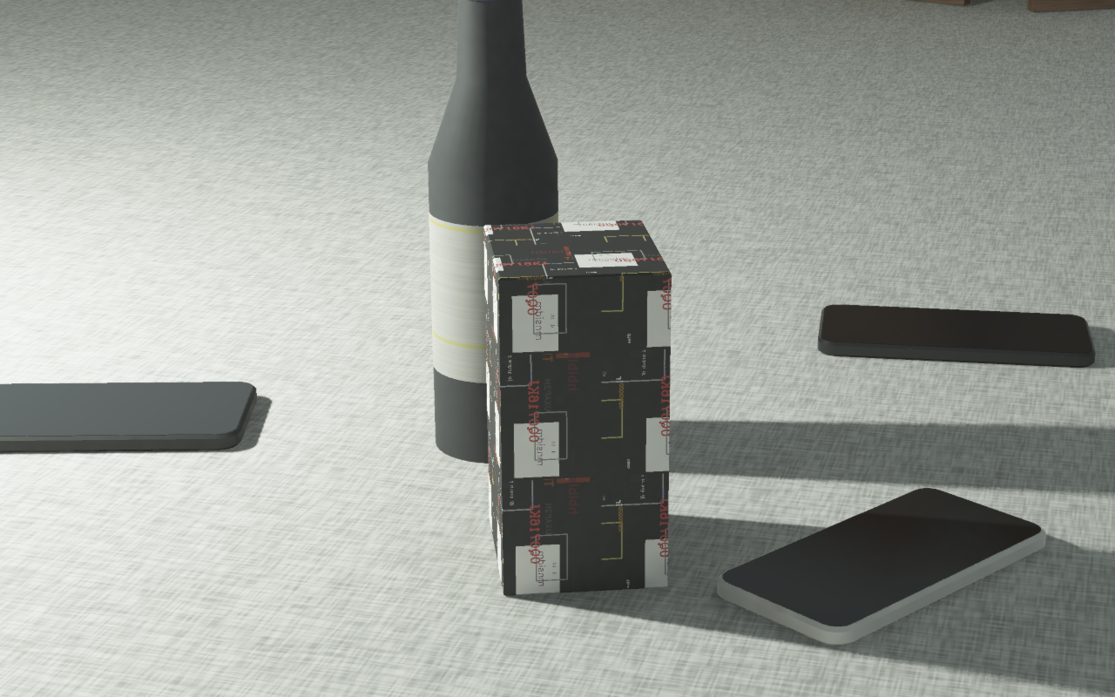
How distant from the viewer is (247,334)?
112.2 cm

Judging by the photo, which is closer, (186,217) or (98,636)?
(98,636)

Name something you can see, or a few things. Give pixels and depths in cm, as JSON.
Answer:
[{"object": "box", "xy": [577, 405], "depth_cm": 78.1}]

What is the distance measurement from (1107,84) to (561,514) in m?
1.13

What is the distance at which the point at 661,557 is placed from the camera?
31.73 inches

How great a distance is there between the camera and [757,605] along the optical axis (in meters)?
0.78

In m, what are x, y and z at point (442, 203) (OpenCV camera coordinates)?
(-0.052, -0.066, 0.907)

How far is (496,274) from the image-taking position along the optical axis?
0.77 m

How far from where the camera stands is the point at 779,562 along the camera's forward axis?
2.670 feet

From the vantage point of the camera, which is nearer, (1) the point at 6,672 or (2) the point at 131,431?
(1) the point at 6,672

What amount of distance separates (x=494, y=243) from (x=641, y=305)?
0.240 feet

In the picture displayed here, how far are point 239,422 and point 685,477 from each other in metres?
0.22

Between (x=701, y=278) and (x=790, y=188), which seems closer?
(x=701, y=278)

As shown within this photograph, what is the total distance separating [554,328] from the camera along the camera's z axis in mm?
770

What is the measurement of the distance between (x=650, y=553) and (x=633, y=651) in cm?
5.7

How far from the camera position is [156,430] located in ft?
3.14

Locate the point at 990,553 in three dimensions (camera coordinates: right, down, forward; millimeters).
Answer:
(178, 84, 821)

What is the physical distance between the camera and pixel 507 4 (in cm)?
88.6
